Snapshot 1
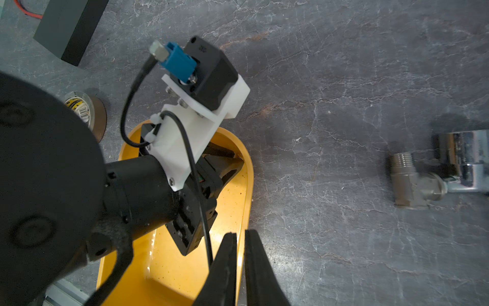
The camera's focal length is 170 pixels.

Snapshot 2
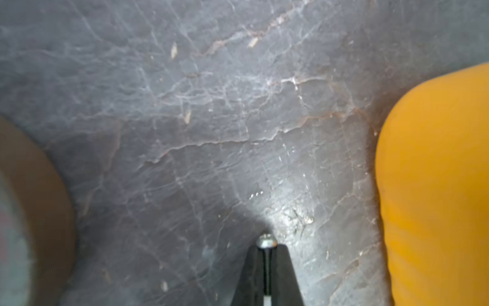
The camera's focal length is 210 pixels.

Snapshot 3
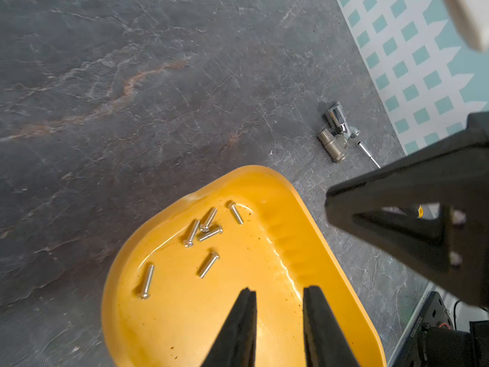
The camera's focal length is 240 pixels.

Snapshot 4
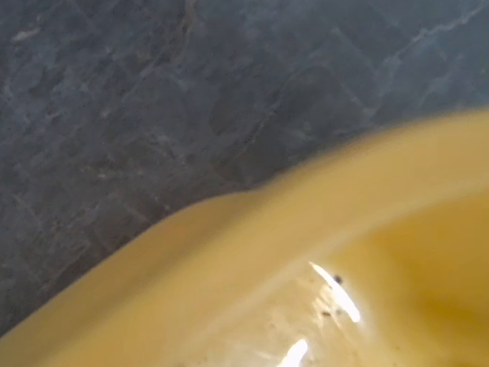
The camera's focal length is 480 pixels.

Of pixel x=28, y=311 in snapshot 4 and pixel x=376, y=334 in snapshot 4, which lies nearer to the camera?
Pixel x=28, y=311 in snapshot 4.

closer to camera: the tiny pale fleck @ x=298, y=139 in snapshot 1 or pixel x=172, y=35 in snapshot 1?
The tiny pale fleck @ x=298, y=139 in snapshot 1.

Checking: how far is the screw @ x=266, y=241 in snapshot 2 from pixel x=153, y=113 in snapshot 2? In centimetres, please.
7.1 centimetres.

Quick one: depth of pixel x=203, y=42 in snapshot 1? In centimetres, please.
10.6 centimetres.

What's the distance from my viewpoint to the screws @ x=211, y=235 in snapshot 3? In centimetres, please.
23.5 centimetres.

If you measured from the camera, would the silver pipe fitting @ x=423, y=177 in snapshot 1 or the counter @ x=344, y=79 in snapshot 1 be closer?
The silver pipe fitting.

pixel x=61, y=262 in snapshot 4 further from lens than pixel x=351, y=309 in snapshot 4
Nope.

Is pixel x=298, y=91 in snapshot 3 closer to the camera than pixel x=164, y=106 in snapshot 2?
Nope.

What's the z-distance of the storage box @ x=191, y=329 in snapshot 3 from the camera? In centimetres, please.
21.1 centimetres.

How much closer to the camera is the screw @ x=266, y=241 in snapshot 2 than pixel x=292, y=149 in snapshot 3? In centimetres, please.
23.3 centimetres.

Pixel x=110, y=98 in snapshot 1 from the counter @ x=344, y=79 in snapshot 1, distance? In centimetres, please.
37.1 centimetres.

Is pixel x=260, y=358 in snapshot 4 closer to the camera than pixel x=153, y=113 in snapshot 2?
Nope.

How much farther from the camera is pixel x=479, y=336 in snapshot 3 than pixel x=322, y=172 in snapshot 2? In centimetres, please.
16.7 centimetres.

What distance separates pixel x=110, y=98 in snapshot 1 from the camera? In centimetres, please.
30.2 centimetres.

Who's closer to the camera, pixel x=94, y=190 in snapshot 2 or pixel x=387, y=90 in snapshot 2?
Pixel x=94, y=190 in snapshot 2.

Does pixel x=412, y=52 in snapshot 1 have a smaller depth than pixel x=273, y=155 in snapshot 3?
Yep.

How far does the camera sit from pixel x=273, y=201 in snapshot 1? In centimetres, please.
22.1 centimetres.

